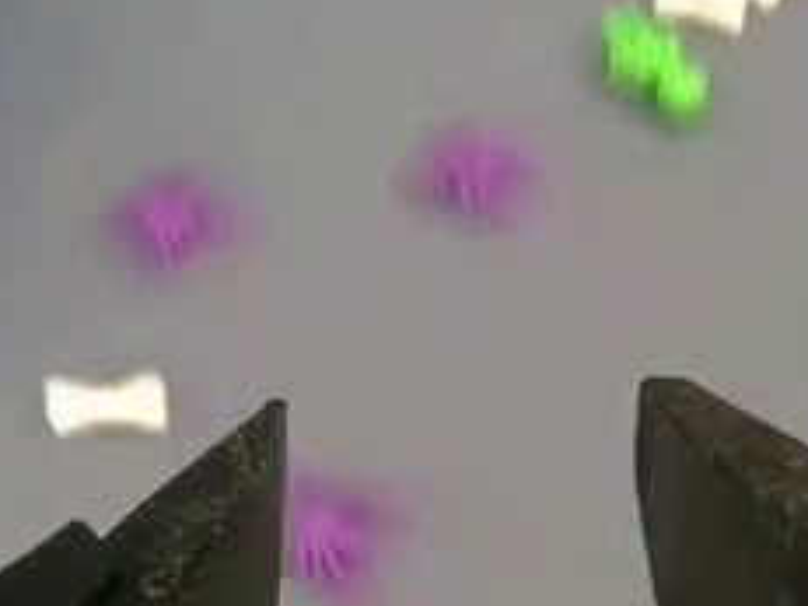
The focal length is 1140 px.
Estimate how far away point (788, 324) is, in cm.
25.6
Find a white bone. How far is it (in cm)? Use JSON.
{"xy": [85, 404], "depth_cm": 24.0}
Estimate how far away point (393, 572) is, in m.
0.224
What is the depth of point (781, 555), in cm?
7.4
